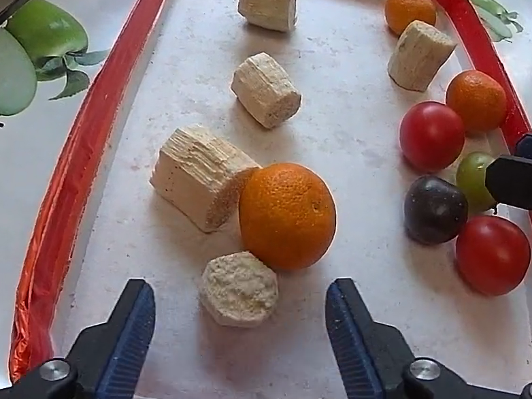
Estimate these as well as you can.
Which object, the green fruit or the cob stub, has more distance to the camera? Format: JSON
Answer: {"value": "green fruit"}
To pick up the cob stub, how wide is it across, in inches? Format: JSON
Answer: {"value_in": 1.0}
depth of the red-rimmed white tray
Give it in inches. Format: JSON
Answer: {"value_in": 5.2}
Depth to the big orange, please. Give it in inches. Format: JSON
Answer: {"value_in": 5.0}
